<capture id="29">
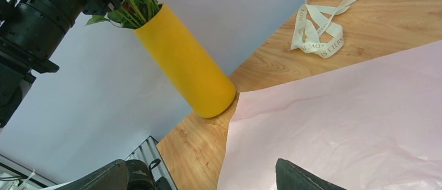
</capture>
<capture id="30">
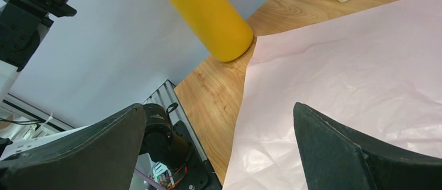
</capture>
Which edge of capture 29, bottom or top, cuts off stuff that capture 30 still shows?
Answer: bottom
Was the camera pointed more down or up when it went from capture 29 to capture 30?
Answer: down
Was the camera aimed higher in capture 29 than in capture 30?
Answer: yes
